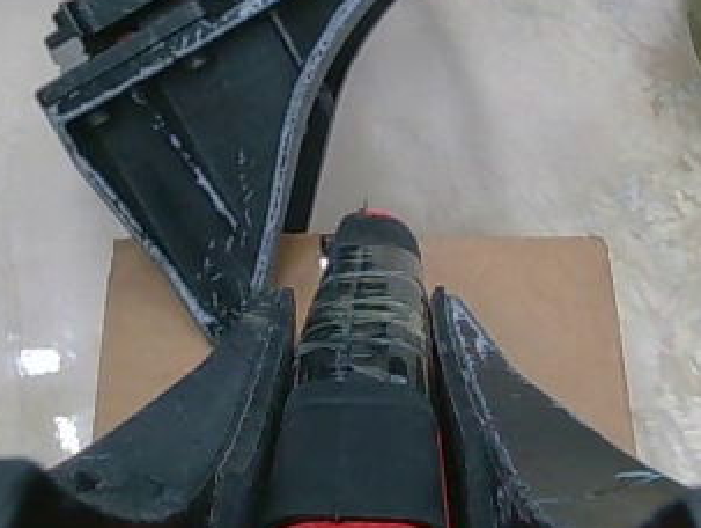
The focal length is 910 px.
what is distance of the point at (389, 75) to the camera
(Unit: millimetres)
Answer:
~395 millimetres
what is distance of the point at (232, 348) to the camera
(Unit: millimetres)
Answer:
~118 millimetres
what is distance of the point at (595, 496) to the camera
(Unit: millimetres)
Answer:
~74 millimetres
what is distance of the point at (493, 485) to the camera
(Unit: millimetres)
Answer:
~80 millimetres
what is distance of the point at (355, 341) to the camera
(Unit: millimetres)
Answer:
~120 millimetres
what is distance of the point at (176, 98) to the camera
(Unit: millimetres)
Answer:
~229 millimetres
